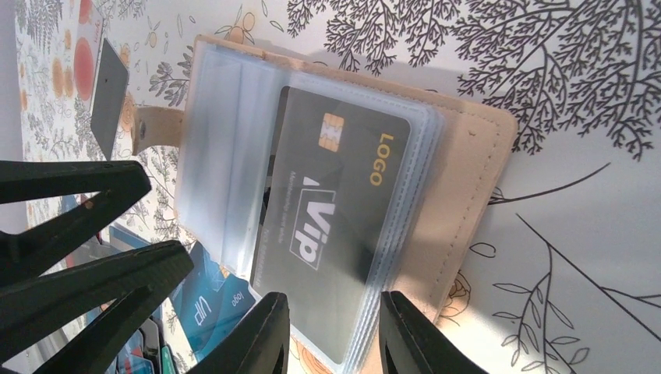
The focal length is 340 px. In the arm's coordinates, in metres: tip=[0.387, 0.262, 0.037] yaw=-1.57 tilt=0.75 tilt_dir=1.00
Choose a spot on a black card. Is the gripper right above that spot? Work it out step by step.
Black card: pixel (343, 139)
Going straight down, the gripper lands at: (364, 295)
Error right in the image ≈ -0.006 m
Error up in the image ≈ 0.049 m
Image right, in the arm's axes = (cos(yaw), sin(yaw)) = (cos(-1.57), sin(-1.57)) = (0.001, -1.000)
Image up, in the arm's axes = (-sin(yaw), cos(yaw)) = (1.000, 0.001)
Move = error right × image right + error up × image up = -0.006 × (0.001, -1.000) + 0.049 × (1.000, 0.001) = (0.049, 0.006) m
Target = tip + move = (0.387, 0.262) + (0.049, 0.006) = (0.436, 0.268) m
Distance to move = √(0.049² + 0.006²) = 0.049 m
Lined up (within 0.02 m)? 0.049 ≥ 0.02, so no
